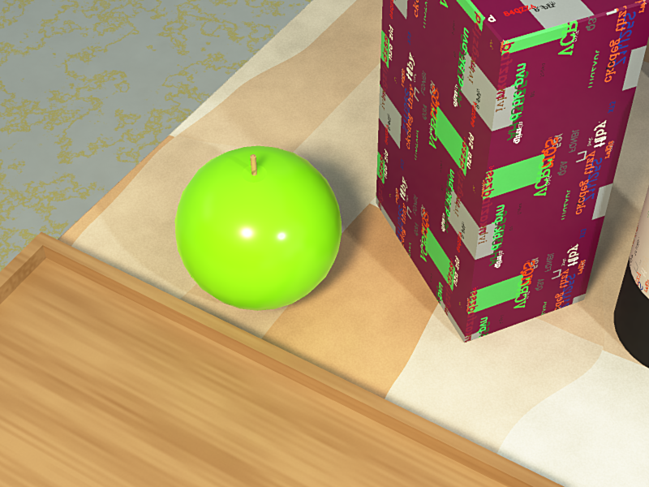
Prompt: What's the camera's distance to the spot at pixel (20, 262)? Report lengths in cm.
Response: 54.7 cm

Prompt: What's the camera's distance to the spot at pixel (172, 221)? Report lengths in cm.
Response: 58.0 cm

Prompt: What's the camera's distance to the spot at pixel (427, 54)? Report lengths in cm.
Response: 46.6 cm

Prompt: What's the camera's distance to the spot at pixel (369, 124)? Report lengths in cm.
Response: 62.4 cm

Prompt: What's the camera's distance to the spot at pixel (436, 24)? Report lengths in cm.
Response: 44.9 cm

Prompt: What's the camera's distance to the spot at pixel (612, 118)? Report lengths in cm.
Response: 45.6 cm

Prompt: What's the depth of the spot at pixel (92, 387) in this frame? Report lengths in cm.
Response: 51.1 cm

